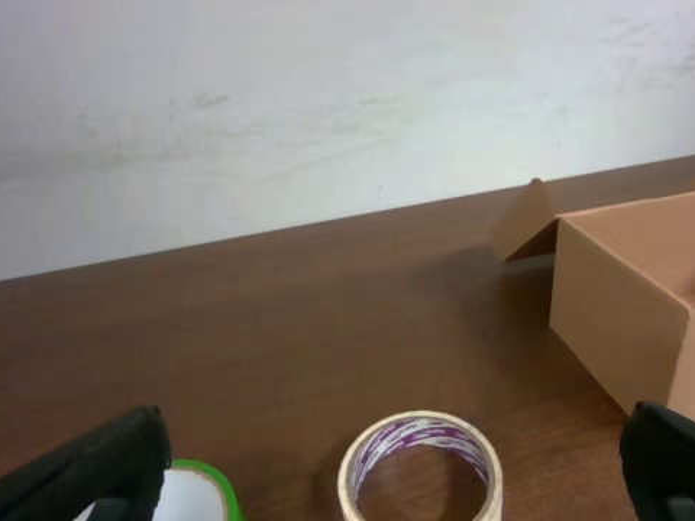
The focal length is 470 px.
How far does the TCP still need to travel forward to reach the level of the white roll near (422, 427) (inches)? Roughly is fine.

approx. 6in

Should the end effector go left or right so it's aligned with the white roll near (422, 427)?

right

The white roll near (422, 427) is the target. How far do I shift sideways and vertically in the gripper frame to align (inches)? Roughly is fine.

right 1in; down 6in

